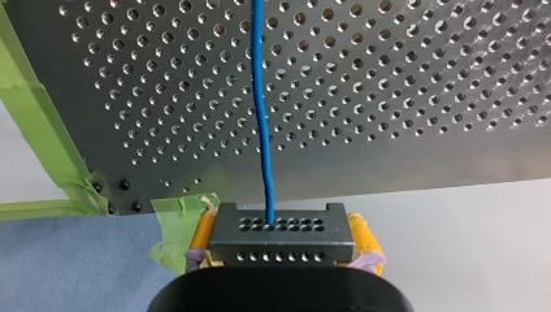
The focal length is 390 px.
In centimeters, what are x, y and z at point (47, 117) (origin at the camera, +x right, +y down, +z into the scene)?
(-19.5, -4.2, 33.3)

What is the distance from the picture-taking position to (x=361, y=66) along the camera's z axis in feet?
1.000

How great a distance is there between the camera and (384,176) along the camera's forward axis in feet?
1.213

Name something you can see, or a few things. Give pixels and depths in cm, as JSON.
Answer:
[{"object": "perforated table", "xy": [421, 85], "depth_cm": 31.2}]

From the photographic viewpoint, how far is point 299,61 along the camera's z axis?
0.304m

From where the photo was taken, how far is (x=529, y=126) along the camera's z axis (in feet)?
1.089

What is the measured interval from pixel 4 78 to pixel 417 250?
1.662 feet

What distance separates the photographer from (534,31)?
0.282m

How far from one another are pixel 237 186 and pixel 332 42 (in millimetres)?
166

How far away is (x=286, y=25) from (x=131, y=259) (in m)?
0.395

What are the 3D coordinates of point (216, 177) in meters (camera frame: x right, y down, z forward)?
(-0.059, 0.010, 0.380)

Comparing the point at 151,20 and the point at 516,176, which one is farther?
the point at 516,176

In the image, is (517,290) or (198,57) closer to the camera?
(198,57)

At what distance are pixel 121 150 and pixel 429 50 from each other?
0.276 m

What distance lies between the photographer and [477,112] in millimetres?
325

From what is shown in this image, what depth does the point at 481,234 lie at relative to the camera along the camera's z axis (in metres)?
0.512

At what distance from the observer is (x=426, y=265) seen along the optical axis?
0.563 m
